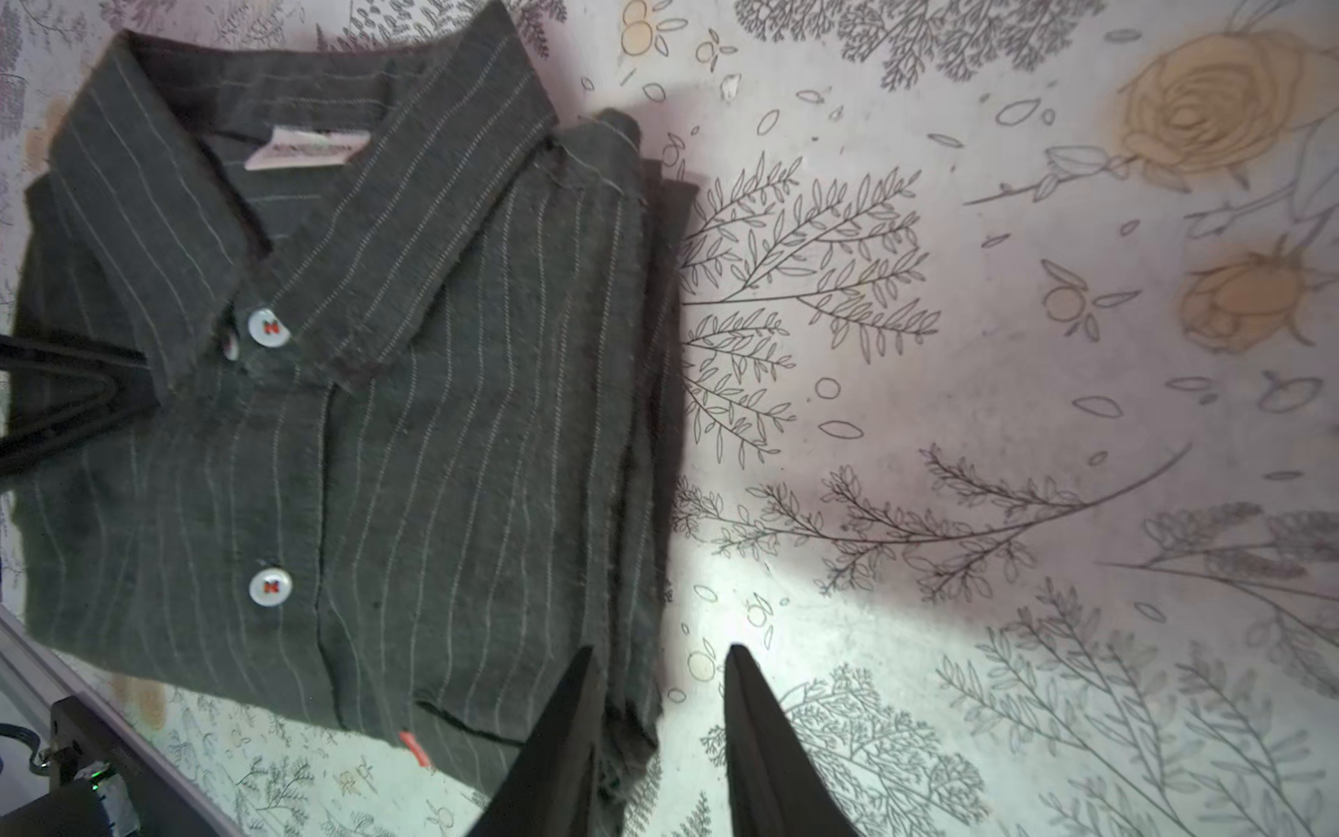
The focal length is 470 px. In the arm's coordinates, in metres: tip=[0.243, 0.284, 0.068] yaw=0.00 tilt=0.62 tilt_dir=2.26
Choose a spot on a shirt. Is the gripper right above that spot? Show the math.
Shirt: pixel (402, 323)
Where the gripper would land: (730, 582)
Offset right in the image ≈ -0.099 m
Offset up in the image ≈ 0.077 m
Image right, in the arm's axes = (cos(yaw), sin(yaw)) = (cos(0.00), sin(0.00)) = (1.000, 0.000)
Image up, in the arm's axes = (-sin(yaw), cos(yaw)) = (0.000, 1.000)
Move = offset right × image right + offset up × image up = -0.099 × (1.000, 0.000) + 0.077 × (0.000, 1.000) = (-0.099, 0.077) m
Goal = tip + move = (0.243, 0.284) + (-0.099, 0.077) = (0.144, 0.361) m
Distance to move = √((-0.099)² + 0.077²) = 0.125 m
Lined up (within 0.02 m)? 0.125 ≥ 0.02, so no
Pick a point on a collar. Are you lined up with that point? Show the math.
Collar: pixel (453, 109)
Where the gripper would land: (730, 582)
Offset right in the image ≈ -0.078 m
Offset up in the image ≈ 0.138 m
Image right, in the arm's axes = (cos(yaw), sin(yaw)) = (cos(0.00), sin(0.00)) = (1.000, 0.000)
Image up, in the arm's axes = (-sin(yaw), cos(yaw)) = (0.000, 1.000)
Move = offset right × image right + offset up × image up = -0.078 × (1.000, 0.000) + 0.138 × (0.000, 1.000) = (-0.078, 0.138) m
Goal = tip + move = (0.243, 0.284) + (-0.078, 0.138) = (0.165, 0.422) m
Distance to move = √((-0.078)² + 0.138²) = 0.159 m
Lined up (within 0.02 m)? 0.159 ≥ 0.02, so no
